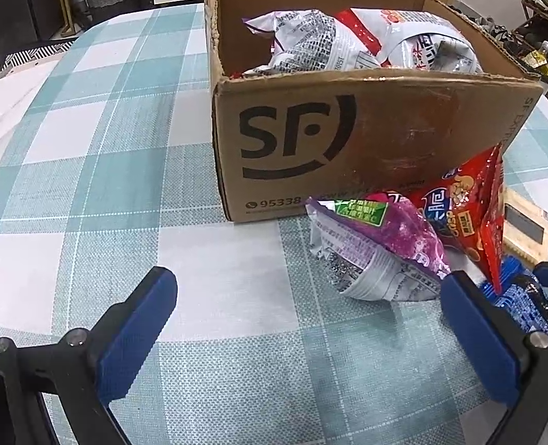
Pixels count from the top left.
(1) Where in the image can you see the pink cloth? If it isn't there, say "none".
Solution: none
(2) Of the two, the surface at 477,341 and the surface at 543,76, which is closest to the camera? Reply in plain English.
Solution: It looks like the surface at 477,341 is nearer.
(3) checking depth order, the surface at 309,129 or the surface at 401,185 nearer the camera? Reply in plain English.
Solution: The surface at 309,129, I think.
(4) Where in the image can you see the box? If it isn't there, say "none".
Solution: 369,145
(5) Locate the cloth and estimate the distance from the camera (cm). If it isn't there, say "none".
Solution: 86,217, 27.4 centimeters
